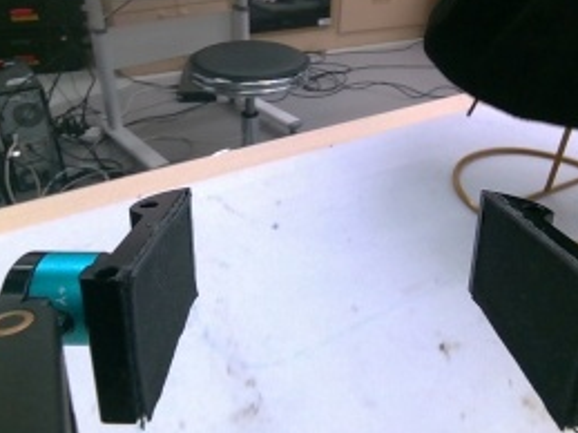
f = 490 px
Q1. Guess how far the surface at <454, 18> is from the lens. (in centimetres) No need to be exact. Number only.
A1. 33

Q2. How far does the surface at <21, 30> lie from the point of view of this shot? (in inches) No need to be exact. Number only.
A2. 90

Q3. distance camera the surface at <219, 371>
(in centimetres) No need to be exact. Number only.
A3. 27

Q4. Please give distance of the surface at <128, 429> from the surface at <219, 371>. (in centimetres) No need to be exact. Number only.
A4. 5

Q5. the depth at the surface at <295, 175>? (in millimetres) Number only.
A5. 451

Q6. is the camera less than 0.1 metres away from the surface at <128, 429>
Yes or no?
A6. no

